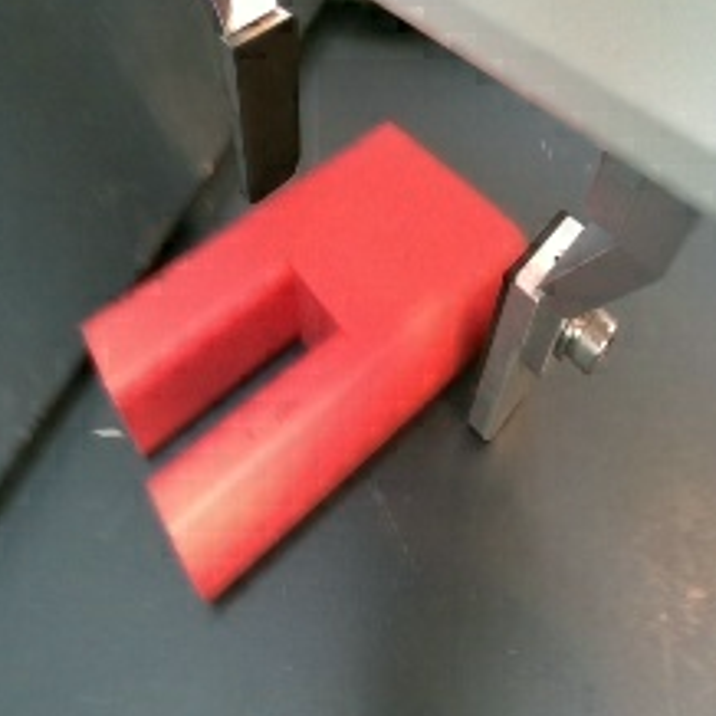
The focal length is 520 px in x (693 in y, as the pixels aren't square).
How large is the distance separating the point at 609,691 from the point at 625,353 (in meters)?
0.07

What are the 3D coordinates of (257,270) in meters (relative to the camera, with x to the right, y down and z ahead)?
(-0.026, -0.017, 0.132)

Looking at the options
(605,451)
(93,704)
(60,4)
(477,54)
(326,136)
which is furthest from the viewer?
(326,136)

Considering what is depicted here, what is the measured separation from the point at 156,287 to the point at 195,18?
3.90 inches

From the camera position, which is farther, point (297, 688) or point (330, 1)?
point (330, 1)

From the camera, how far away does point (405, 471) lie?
12.9 centimetres

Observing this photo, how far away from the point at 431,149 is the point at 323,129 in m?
0.04

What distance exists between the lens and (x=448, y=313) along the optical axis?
0.12 meters

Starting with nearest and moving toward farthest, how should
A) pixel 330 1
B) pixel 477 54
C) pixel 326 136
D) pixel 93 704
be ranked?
pixel 477 54
pixel 93 704
pixel 326 136
pixel 330 1

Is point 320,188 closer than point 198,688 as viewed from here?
No

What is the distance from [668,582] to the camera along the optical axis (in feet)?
0.37

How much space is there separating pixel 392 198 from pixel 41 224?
0.10 metres

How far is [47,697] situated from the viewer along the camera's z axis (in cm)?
10.5

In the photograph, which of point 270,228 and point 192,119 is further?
point 192,119

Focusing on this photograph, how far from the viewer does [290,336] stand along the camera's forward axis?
0.14 metres

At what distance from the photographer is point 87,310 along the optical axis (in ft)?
0.47

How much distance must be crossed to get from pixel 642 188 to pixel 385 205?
6.8cm

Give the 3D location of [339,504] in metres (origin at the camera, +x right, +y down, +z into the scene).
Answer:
(-0.004, 0.027, 0.125)

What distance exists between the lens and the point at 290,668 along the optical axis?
0.11 meters

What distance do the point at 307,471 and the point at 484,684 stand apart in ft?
0.16

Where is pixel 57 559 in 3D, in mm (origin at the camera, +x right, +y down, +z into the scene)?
(-73, 37, 120)

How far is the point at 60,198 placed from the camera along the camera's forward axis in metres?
0.14

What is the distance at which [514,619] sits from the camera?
110 millimetres
